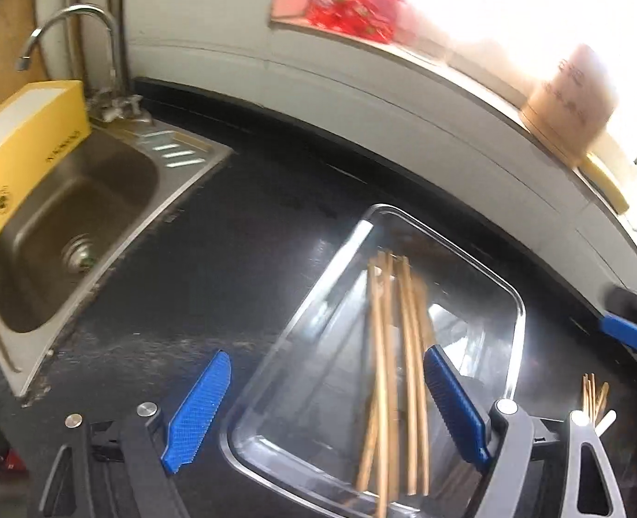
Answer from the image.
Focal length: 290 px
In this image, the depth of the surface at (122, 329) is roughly 20.5 centimeters.
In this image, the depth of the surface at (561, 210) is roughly 25.6 centimeters.
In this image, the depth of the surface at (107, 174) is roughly 29.7 centimeters.
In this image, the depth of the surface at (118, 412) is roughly 16.6 centimeters.
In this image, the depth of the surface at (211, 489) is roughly 15.2 centimeters.
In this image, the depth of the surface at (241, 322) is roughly 23.6 centimeters.
